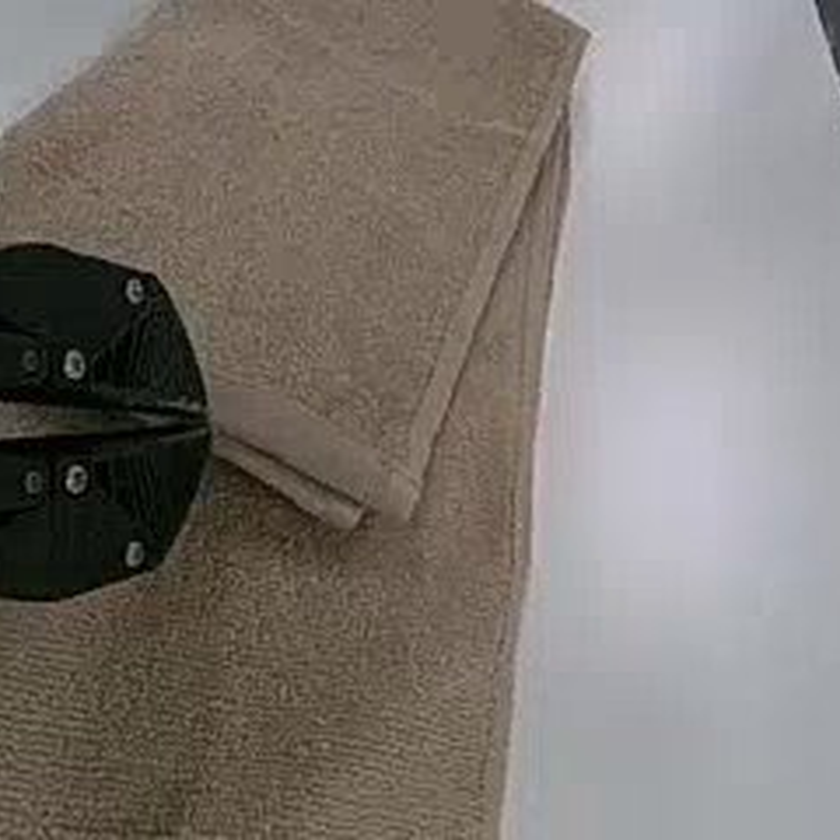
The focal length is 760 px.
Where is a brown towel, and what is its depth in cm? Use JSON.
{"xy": [288, 152], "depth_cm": 29.3}
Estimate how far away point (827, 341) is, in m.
0.400
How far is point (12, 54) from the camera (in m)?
0.277
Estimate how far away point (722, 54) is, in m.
0.529
